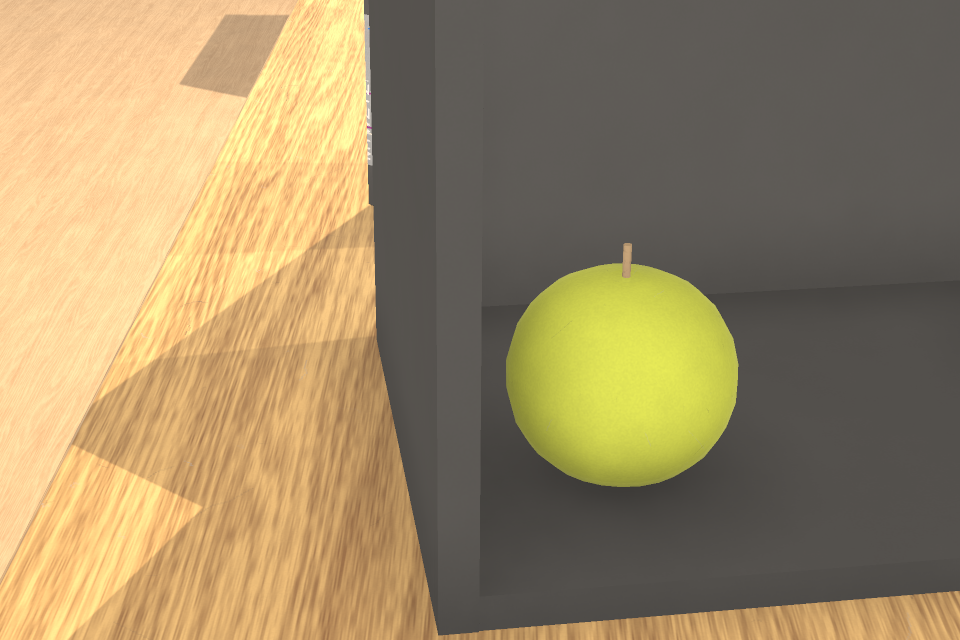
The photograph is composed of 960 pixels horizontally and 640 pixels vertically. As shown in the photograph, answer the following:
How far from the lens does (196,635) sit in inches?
16.92

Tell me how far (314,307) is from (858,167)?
8.67 inches

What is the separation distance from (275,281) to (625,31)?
7.29 inches

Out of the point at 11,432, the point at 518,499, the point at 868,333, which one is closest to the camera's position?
the point at 518,499

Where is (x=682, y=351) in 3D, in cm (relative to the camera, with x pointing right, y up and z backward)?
(5.8, -0.9, -44.8)

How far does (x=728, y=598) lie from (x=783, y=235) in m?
0.21

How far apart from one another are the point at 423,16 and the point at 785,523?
0.19m

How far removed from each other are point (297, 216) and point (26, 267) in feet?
5.54

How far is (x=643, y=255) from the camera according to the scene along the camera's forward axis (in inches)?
23.81

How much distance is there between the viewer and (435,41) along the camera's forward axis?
0.36 meters

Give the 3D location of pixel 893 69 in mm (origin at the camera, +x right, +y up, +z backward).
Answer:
(155, 94, -588)

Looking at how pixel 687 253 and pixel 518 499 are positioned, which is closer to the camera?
pixel 518 499

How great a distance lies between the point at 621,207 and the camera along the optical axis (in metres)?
0.59

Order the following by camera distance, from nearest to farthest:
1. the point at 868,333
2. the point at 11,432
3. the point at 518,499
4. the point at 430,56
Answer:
the point at 430,56 < the point at 518,499 < the point at 868,333 < the point at 11,432

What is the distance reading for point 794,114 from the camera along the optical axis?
590mm

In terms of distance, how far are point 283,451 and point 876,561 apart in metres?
0.20

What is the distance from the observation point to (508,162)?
0.58m

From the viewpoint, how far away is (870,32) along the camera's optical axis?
1.905 ft

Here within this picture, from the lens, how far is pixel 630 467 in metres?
0.46

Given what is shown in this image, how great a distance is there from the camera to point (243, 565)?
461 mm

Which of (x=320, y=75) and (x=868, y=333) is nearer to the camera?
(x=868, y=333)

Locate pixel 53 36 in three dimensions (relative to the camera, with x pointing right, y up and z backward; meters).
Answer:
(-0.959, 0.637, -3.524)

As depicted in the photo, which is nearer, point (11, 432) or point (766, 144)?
point (766, 144)
